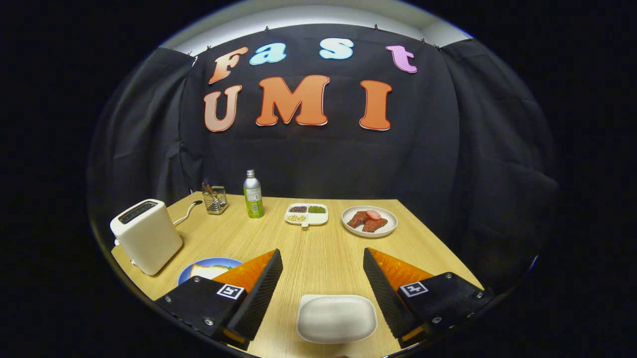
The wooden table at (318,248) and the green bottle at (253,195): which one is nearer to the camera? wooden table
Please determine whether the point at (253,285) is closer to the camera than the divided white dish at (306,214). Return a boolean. True
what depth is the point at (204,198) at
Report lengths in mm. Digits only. 550
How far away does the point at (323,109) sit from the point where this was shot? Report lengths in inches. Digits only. 28.0
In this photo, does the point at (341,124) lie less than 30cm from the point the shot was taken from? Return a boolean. False
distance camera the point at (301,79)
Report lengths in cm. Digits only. 65.0
